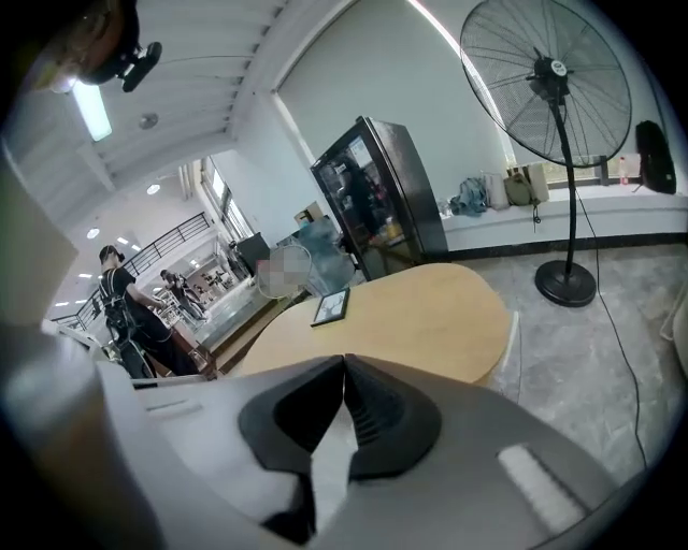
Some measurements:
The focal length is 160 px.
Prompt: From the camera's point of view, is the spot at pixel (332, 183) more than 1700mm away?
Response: no

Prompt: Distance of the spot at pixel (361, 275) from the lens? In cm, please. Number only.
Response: 193.6

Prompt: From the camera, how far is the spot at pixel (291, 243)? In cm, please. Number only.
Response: 163.0

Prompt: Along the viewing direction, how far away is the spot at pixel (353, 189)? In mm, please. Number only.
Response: 661

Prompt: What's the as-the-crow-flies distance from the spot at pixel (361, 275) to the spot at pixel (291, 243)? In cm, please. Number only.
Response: 88.1

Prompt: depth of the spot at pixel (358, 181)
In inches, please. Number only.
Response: 24.2

